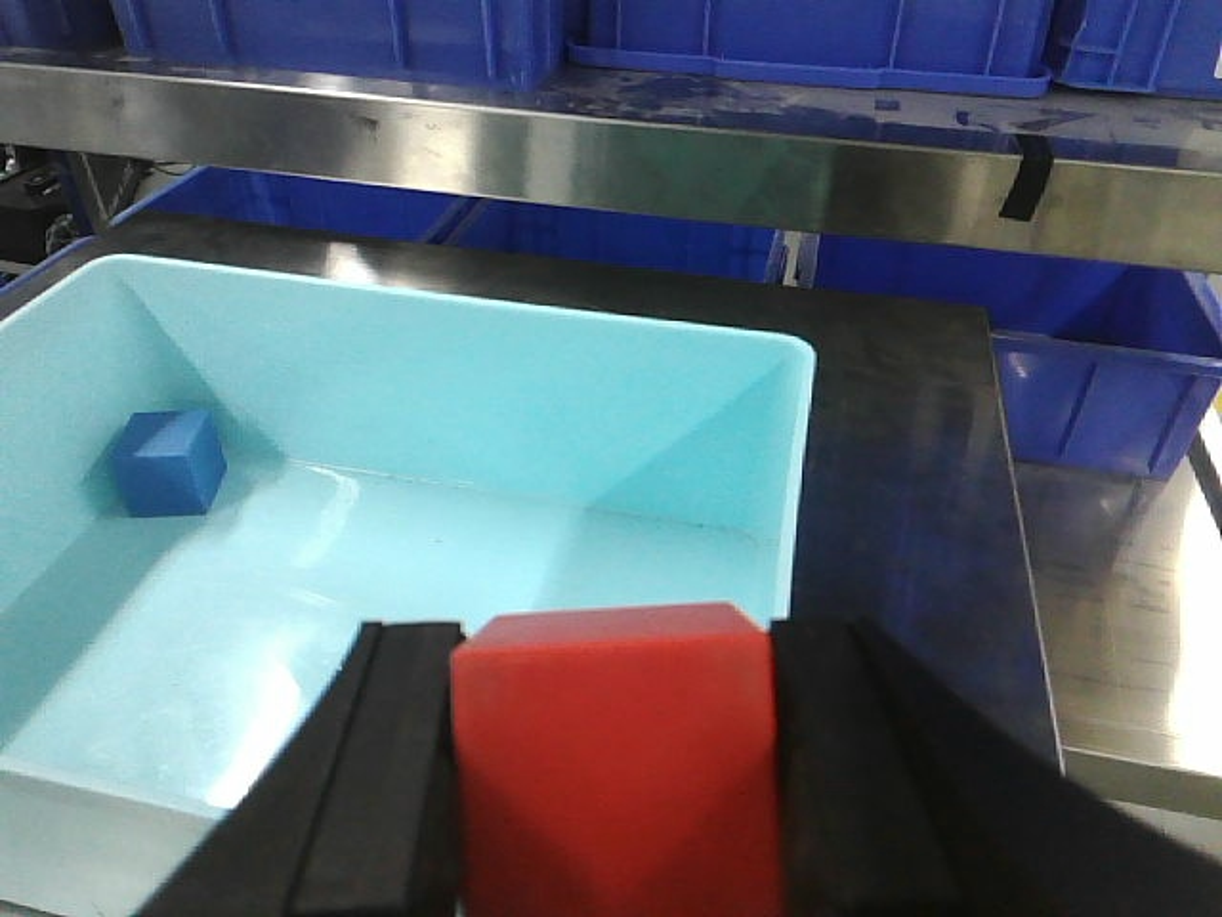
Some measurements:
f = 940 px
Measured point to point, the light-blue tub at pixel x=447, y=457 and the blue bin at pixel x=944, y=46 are 48.7 cm apart.
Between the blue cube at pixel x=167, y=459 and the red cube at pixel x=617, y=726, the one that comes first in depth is the red cube.
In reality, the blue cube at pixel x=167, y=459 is 4.8 cm wide.
